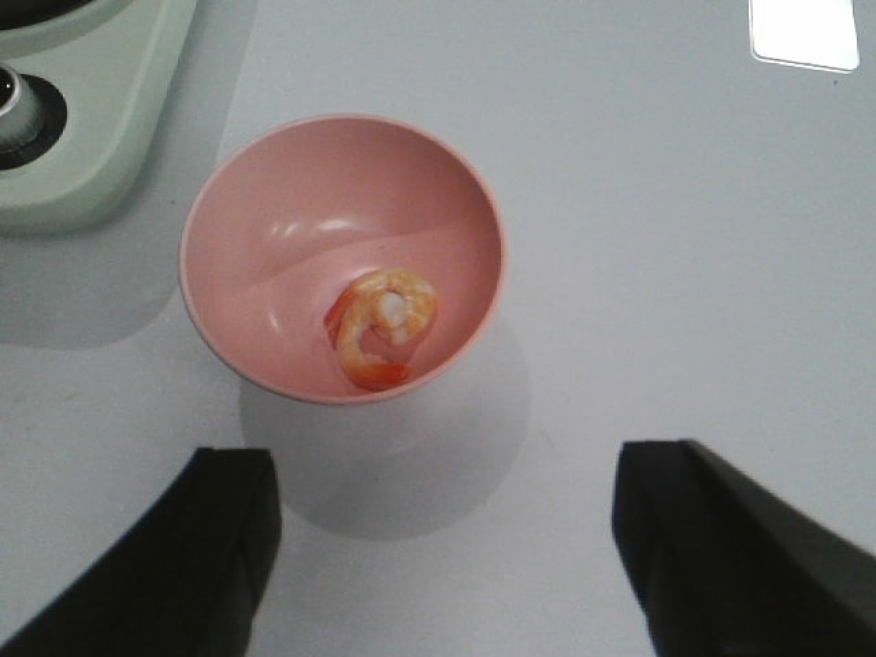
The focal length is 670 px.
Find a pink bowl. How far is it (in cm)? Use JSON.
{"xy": [330, 199], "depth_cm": 33.0}
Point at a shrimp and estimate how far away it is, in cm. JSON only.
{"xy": [388, 301], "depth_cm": 30.4}
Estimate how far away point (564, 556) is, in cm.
29.7
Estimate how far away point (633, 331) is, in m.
0.338
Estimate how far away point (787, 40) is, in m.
0.417
